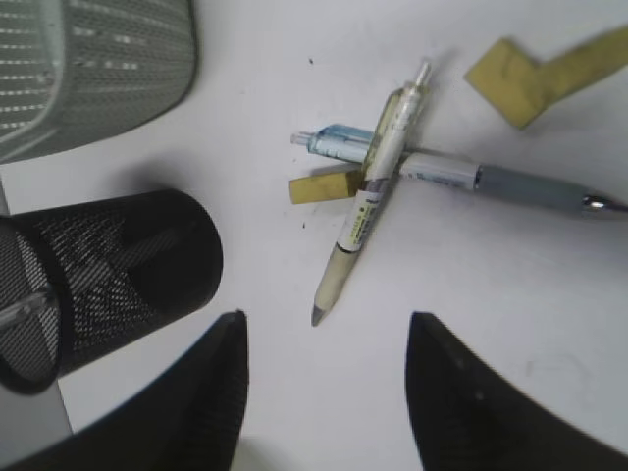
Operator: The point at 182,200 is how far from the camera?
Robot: approximately 27.9 centimeters
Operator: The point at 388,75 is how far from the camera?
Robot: approximately 22.4 centimeters
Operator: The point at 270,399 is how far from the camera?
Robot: approximately 28.5 centimeters
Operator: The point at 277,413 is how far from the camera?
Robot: approximately 28.4 centimeters
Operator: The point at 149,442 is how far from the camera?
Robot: approximately 6.7 centimeters
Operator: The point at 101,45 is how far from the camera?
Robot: approximately 20.3 centimeters
